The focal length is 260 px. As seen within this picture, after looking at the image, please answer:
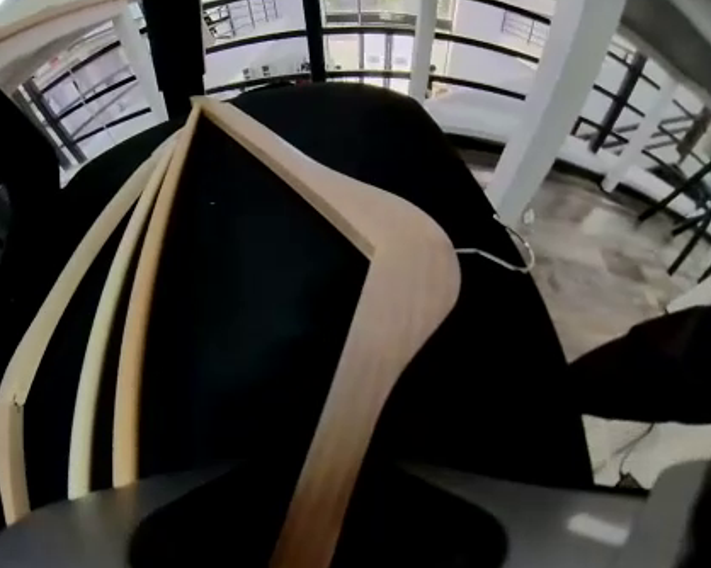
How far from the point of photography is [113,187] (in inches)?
7.35

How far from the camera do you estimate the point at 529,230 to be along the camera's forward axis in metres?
0.832

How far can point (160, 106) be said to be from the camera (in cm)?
70.0

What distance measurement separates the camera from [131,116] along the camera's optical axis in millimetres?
908

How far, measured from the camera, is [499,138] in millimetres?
1013

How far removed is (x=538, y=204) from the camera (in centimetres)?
91.4

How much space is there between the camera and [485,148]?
1.050 meters

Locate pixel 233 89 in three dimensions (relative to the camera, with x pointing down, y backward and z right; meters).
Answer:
(-0.871, -0.924, -0.485)

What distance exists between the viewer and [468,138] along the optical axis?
103.3cm

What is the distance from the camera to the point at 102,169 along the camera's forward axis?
19.5cm
